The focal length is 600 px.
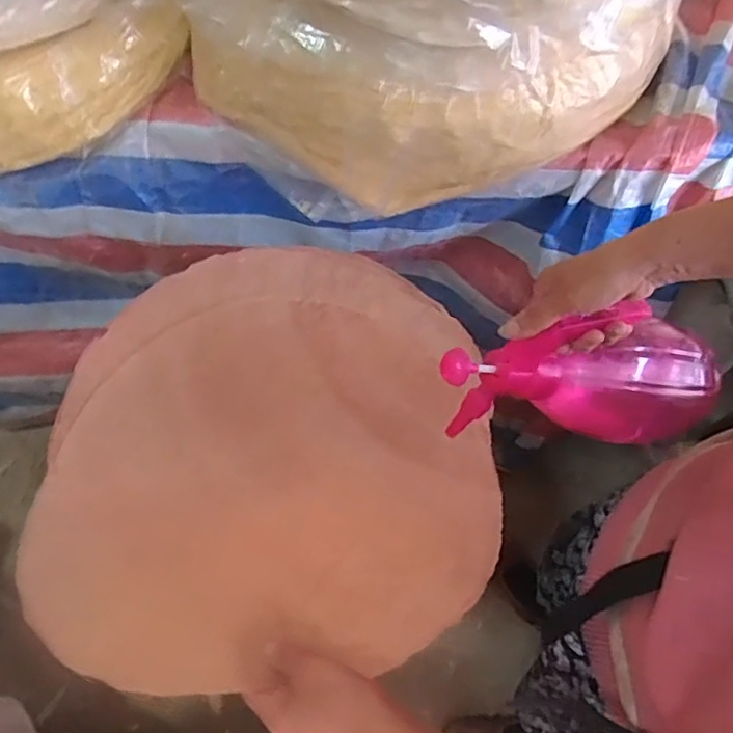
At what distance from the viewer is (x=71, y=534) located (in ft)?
2.12

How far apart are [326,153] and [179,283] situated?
0.28 m

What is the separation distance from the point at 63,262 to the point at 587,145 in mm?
843

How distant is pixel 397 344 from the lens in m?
0.81

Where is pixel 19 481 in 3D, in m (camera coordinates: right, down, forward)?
(-0.824, 0.272, 1.398)

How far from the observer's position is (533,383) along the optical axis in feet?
1.75

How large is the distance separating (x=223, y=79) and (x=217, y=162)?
0.12m

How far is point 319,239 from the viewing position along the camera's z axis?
36.68 inches

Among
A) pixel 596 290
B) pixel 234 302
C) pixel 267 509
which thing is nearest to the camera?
pixel 596 290

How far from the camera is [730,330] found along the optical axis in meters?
1.17

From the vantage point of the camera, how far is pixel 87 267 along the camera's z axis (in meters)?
1.01

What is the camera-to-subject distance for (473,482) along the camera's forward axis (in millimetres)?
711

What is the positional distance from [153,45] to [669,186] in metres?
0.70

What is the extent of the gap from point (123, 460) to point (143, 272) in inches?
16.74

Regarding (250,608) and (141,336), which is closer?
(250,608)

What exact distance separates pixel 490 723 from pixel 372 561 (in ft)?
2.49

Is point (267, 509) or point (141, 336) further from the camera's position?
point (141, 336)

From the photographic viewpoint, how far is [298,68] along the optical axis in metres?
0.68

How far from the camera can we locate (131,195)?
87.3 centimetres

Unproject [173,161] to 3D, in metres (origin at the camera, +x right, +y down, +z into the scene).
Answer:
(-0.277, -0.294, 0.852)

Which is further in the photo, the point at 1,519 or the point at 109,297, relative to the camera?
the point at 1,519

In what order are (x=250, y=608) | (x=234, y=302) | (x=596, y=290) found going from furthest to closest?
(x=234, y=302) → (x=250, y=608) → (x=596, y=290)

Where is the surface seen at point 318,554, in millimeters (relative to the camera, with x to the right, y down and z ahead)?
(-52, 200, 632)
